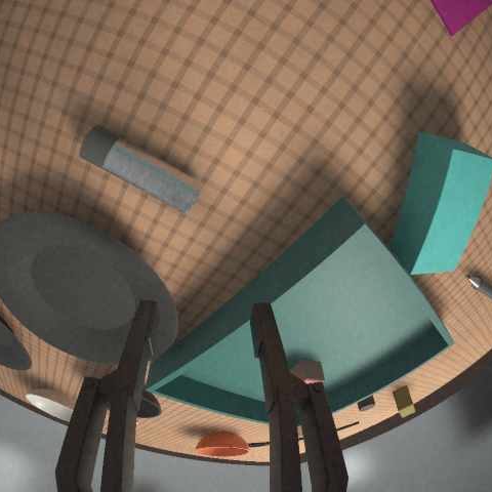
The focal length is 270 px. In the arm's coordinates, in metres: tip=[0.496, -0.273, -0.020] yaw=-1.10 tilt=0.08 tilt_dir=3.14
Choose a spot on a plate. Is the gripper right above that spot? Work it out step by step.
Plate: pixel (75, 285)
Where the gripper would land: (208, 261)
Error right in the image: about -0.114 m
Error up in the image: about -0.030 m
Image right, in the arm's axes = (cos(yaw), sin(yaw)) = (cos(-1.10), sin(-1.10)) = (0.454, -0.891)
Image up, in the arm's axes = (-sin(yaw), cos(yaw)) = (0.891, 0.454)
Move = error right * image right + error up * image up = -0.114 * (0.454, -0.891) + (-0.030) * (0.891, 0.454) = (-0.078, 0.088) m
New position = tip + move = (0.496, -0.273) + (-0.078, 0.088) = (0.418, -0.185) m
Length of the move = sqrt((-0.078)^2 + 0.088^2) = 0.118 m
Lined up (within 0.02 m)? 0.118 >= 0.02, so no
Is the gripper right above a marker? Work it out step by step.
Marker: pixel (484, 287)
Where the gripper would land: (208, 261)
Error right in the image: about 0.304 m
Error up in the image: about -0.016 m
Image right, in the arm's axes = (cos(yaw), sin(yaw)) = (cos(-1.10), sin(-1.10)) = (0.454, -0.891)
Image up, in the arm's axes = (-sin(yaw), cos(yaw)) = (0.891, 0.454)
Move = error right * image right + error up * image up = 0.304 * (0.454, -0.891) + (-0.016) * (0.891, 0.454) = (0.124, -0.278) m
New position = tip + move = (0.496, -0.273) + (0.124, -0.278) = (0.620, -0.551) m
Length of the move = sqrt(0.124^2 + (-0.278)^2) = 0.304 m
Lined up (within 0.02 m)? 0.304 >= 0.02, so no
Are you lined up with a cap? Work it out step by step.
Cap: pixel (366, 404)
Where the gripper would land: (208, 261)
Error right in the image: about 0.249 m
Error up in the image: about -0.254 m
Image right, in the arm's axes = (cos(yaw), sin(yaw)) = (cos(-1.10), sin(-1.10)) = (0.454, -0.891)
Image up, in the arm's axes = (-sin(yaw), cos(yaw)) = (0.891, 0.454)
Move = error right * image right + error up * image up = 0.249 * (0.454, -0.891) + (-0.254) * (0.891, 0.454) = (-0.113, -0.337) m
New position = tip + move = (0.496, -0.273) + (-0.113, -0.337) = (0.383, -0.610) m
Length of the move = sqrt((-0.113)^2 + (-0.337)^2) = 0.355 m
Lined up (within 0.02 m)? 0.355 >= 0.02, so no
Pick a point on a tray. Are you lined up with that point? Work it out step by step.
Tray: pixel (315, 325)
Where the gripper would land: (208, 261)
Error right in the image: about 0.099 m
Error up in the image: about -0.067 m
Image right, in the arm's axes = (cos(yaw), sin(yaw)) = (cos(-1.10), sin(-1.10)) = (0.454, -0.891)
Image up, in the arm's axes = (-sin(yaw), cos(yaw)) = (0.891, 0.454)
Move = error right * image right + error up * image up = 0.099 * (0.454, -0.891) + (-0.067) * (0.891, 0.454) = (-0.015, -0.119) m
New position = tip + move = (0.496, -0.273) + (-0.015, -0.119) = (0.481, -0.392) m
Length of the move = sqrt((-0.015)^2 + (-0.119)^2) = 0.120 m
Lined up (within 0.02 m)? 0.120 >= 0.02, so no
